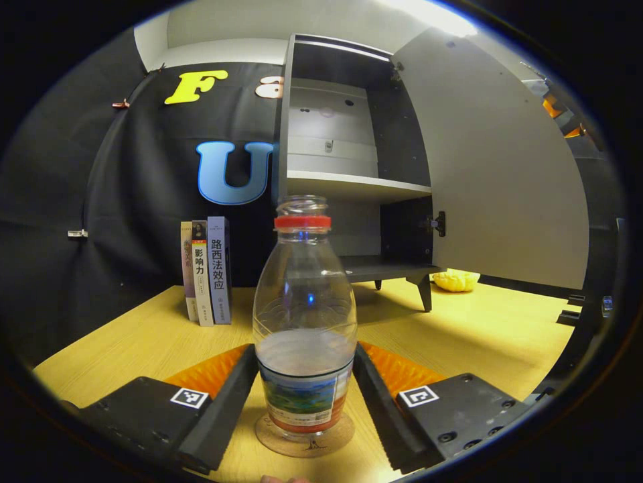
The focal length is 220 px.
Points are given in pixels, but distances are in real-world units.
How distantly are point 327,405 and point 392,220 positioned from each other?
608 mm

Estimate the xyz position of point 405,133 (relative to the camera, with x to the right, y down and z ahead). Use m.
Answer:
(0.258, -0.363, 0.529)

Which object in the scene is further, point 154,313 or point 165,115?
point 165,115

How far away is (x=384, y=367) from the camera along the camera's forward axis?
0.321 ft

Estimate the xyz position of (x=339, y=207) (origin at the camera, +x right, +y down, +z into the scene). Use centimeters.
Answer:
(5.7, -11.7, 64.6)

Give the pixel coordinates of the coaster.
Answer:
[293,448]

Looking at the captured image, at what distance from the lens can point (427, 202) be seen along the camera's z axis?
474mm

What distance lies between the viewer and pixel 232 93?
2.350 ft

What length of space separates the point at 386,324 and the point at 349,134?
27.47 inches

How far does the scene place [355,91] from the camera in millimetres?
698

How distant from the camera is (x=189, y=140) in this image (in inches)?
25.62

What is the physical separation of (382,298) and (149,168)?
1.00 meters

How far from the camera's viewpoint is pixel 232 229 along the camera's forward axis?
0.73 meters

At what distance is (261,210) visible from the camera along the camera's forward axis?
766 millimetres

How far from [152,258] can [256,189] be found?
0.52m

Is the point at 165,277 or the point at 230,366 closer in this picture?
the point at 230,366

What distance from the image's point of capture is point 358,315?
0.47 m

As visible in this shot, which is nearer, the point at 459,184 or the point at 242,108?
the point at 459,184
